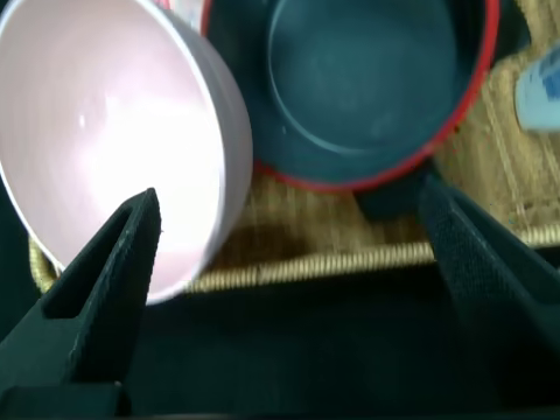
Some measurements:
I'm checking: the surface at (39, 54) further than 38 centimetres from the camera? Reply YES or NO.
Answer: NO
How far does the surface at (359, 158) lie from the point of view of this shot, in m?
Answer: 0.241 metres
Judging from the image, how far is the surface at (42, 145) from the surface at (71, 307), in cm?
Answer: 15.9 centimetres
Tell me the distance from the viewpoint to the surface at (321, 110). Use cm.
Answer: 25.7 centimetres
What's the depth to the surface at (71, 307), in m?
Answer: 0.079 metres
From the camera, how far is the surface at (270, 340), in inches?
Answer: 10.1 inches
